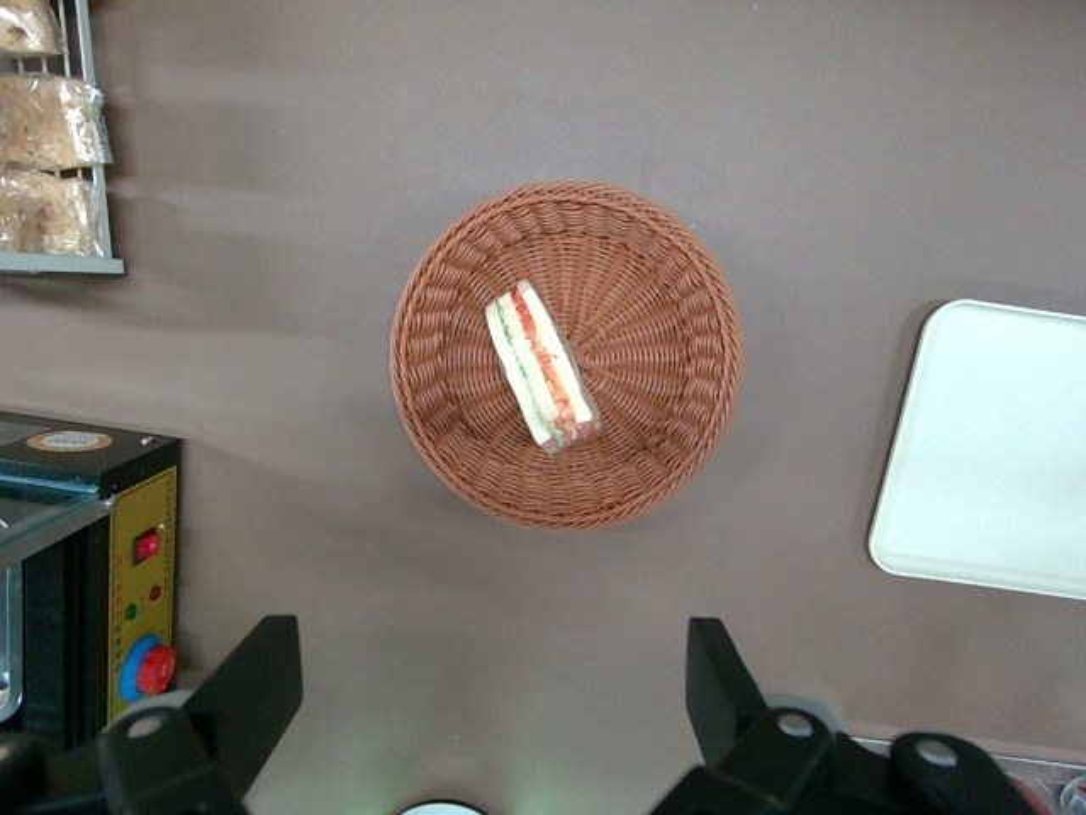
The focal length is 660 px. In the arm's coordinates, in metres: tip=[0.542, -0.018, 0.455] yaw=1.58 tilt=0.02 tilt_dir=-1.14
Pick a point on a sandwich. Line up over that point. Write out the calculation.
Sandwich: at (543, 365)
Going straight down, the gripper lands at: (538, 407)
Error right in the picture ≈ 0.003 m
Error up in the picture ≈ 0.029 m
Picture right, in the arm's axes = (cos(yaw), sin(yaw)) = (cos(1.58), sin(1.58)) = (-0.009, 1.000)
Picture up, in the arm's axes = (-sin(yaw), cos(yaw)) = (-1.000, -0.009)
Move = error right × picture right + error up × picture up = 0.003 × (-0.009, 1.000) + 0.029 × (-1.000, -0.009) = (-0.029, 0.003) m
Target = tip + move = (0.542, -0.018) + (-0.029, 0.003) = (0.513, -0.015) m
Distance to move = √((-0.029)² + 0.003²) = 0.029 m
Already lined up (within 0.02 m)? 0.029 ≥ 0.02, so no
